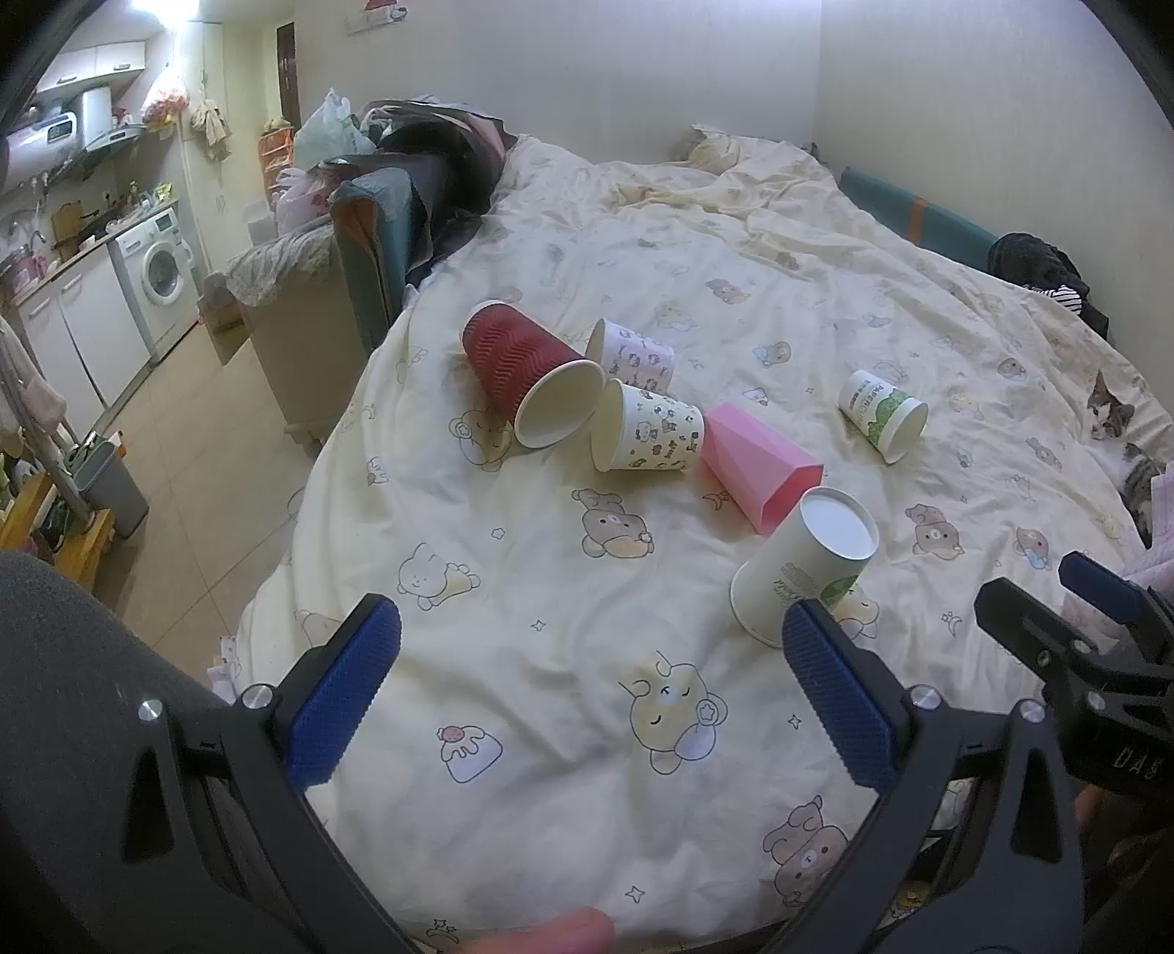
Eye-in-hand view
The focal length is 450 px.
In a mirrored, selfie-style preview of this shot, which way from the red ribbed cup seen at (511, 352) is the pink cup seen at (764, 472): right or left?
left
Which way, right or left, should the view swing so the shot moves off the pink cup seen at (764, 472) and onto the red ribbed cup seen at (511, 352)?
left
